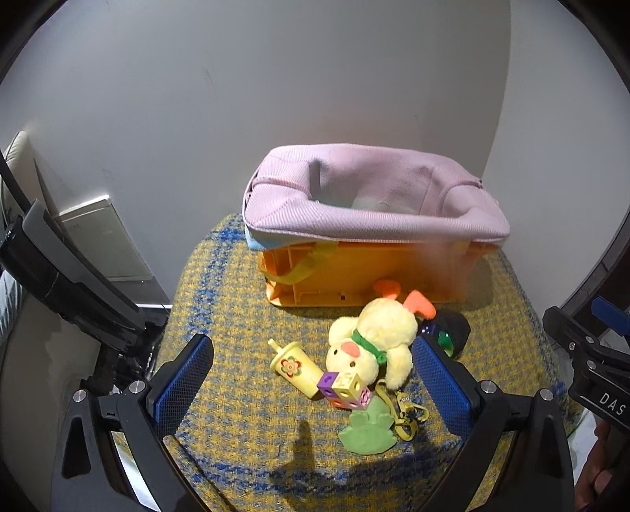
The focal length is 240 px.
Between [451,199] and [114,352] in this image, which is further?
[114,352]

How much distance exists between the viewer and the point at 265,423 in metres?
0.209

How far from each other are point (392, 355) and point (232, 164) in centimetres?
41.3

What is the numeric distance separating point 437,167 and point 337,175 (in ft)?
0.487

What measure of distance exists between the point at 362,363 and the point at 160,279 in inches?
26.33

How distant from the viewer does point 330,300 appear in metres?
0.304

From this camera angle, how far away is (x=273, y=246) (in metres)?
0.222

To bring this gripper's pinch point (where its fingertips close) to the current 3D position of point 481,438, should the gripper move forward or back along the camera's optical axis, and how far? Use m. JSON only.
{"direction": "back", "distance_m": 0.090}

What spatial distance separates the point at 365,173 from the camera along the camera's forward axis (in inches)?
13.09

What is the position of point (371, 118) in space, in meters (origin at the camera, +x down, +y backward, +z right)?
(-0.262, -0.373, 0.105)

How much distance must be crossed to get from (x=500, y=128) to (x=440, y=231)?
0.379m

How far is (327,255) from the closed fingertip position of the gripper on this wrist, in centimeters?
11.1

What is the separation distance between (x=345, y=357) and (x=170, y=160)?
46.0 cm

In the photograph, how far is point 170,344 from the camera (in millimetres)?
267

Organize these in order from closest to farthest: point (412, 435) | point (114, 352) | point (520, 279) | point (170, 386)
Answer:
1. point (170, 386)
2. point (412, 435)
3. point (520, 279)
4. point (114, 352)

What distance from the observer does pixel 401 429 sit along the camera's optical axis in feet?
0.623

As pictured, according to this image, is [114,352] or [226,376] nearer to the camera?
[226,376]

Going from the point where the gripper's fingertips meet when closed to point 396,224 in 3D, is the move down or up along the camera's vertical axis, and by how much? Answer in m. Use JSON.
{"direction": "up", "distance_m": 0.069}

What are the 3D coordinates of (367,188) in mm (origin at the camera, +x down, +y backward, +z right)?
(-112, -348, 80)

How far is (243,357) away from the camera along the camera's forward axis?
0.854ft

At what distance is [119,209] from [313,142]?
0.481 metres

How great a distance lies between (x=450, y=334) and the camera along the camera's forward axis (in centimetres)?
22.5

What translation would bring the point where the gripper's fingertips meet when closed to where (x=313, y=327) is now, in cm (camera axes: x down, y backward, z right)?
(4.4, -16.1, 0.0)

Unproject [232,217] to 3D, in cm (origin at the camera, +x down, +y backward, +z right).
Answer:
(-8.8, -44.2, -15.6)

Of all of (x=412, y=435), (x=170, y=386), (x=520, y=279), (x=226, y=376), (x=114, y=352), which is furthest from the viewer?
(x=114, y=352)

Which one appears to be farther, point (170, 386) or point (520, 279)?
point (520, 279)

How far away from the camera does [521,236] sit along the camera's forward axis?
12.39 inches
